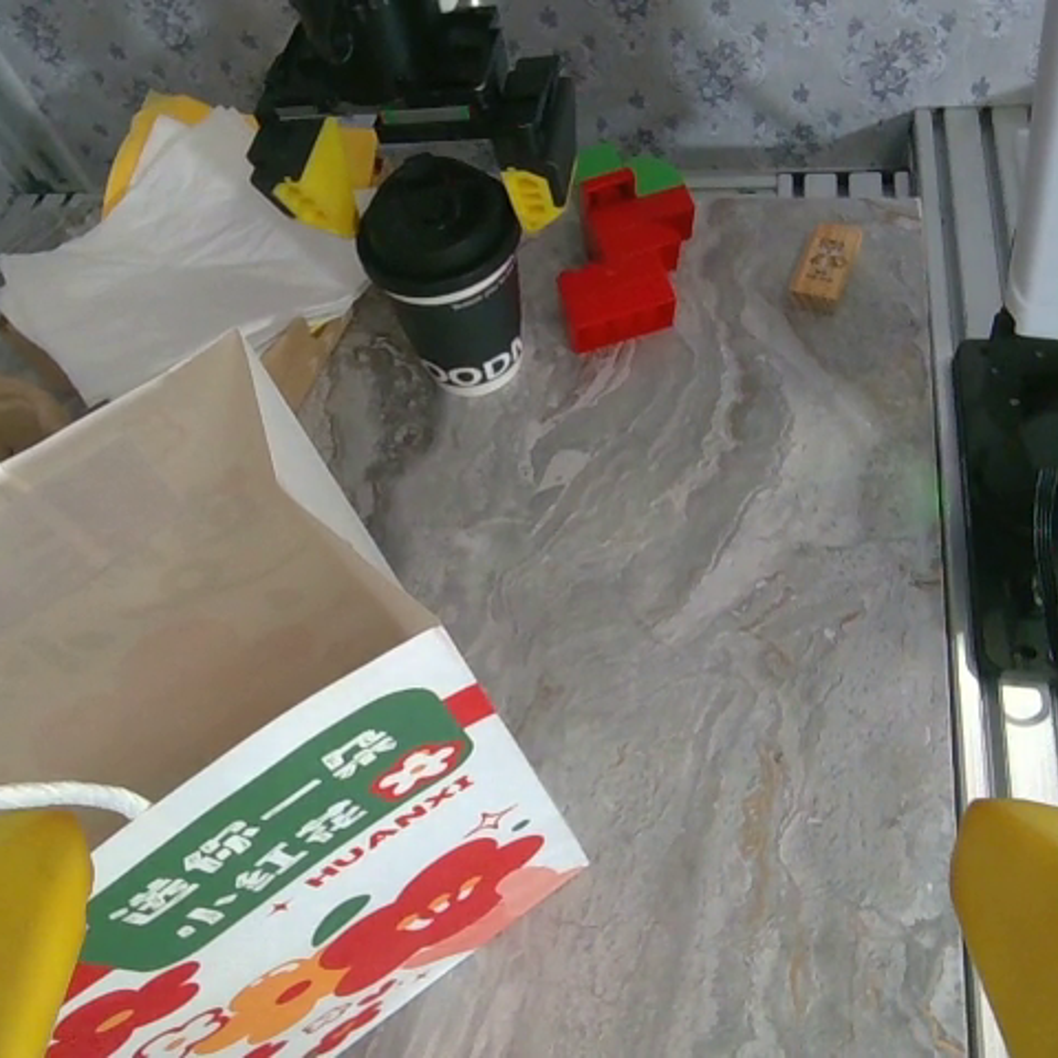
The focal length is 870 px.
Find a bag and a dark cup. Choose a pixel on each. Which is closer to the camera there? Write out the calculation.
Bag: pixel (155, 611), depth ≈ 27.8 cm
Dark cup: pixel (439, 230), depth ≈ 44.5 cm
Comparison: 27.8 < 44.5
Closer to the camera: bag
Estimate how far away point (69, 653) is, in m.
0.269
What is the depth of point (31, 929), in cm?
8.4
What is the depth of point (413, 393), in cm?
55.0
